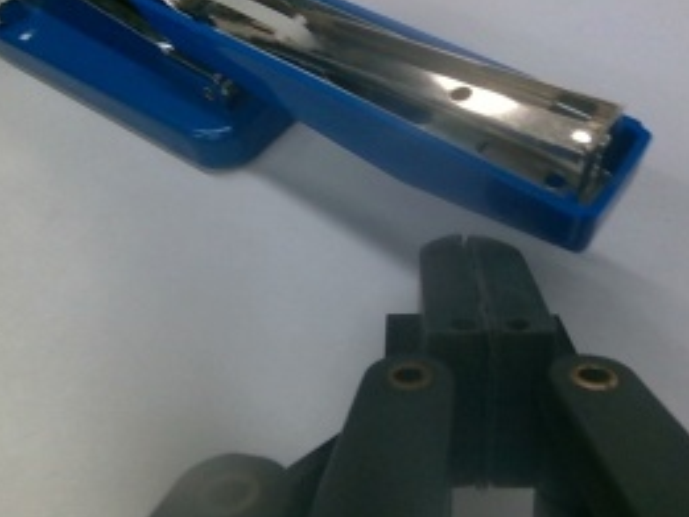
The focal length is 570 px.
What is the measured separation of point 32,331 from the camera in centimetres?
12.8

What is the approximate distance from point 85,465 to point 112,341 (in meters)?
0.025

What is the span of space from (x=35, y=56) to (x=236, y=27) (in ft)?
0.238

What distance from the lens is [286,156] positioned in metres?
0.146

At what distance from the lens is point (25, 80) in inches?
6.79

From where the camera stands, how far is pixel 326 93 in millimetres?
110

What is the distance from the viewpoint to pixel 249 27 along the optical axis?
4.85 inches

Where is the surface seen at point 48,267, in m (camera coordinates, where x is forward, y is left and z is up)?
(0.136, 0.065, -0.002)

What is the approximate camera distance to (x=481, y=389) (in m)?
0.074

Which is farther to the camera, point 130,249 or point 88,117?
point 88,117

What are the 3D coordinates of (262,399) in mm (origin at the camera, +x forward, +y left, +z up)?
(113, 15, -27)

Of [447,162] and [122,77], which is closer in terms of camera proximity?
[447,162]

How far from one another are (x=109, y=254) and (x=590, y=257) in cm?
10.8

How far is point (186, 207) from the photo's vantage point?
0.462ft

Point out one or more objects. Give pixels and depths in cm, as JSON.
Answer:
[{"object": "lid", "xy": [423, 112], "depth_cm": 10.1}]

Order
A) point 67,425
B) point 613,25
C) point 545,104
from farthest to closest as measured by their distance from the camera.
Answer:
point 613,25
point 67,425
point 545,104

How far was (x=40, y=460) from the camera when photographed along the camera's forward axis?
0.372 ft

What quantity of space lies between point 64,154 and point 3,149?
0.017 metres
